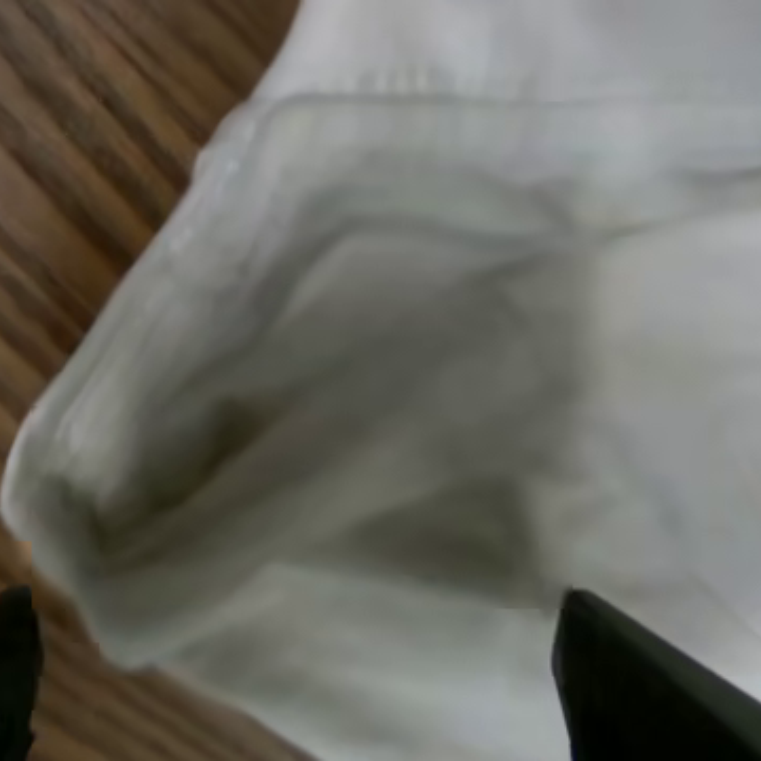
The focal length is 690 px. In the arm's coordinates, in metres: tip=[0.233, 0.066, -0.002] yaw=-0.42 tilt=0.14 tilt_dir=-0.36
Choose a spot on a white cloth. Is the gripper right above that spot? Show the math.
White cloth: pixel (529, 345)
Spot straight below the gripper: (288, 575)
Error right in the image ≈ 0.032 m
Error up in the image ≈ 0.036 m
Image right, in the arm's axes = (cos(yaw), sin(yaw)) = (cos(-0.42), sin(-0.42)) = (0.913, -0.408)
Image up, in the arm's axes = (-sin(yaw), cos(yaw)) = (0.408, 0.913)
Move = error right · image right + error up · image up = 0.032 · (0.913, -0.408) + 0.036 · (0.408, 0.913) = (0.044, 0.020) m
Target = tip + move = (0.233, 0.066) + (0.044, 0.020) = (0.277, 0.086) m
Distance to move = √(0.044² + 0.020²) = 0.048 m
Lined up (within 0.02 m)? 0.048 ≥ 0.02, so no
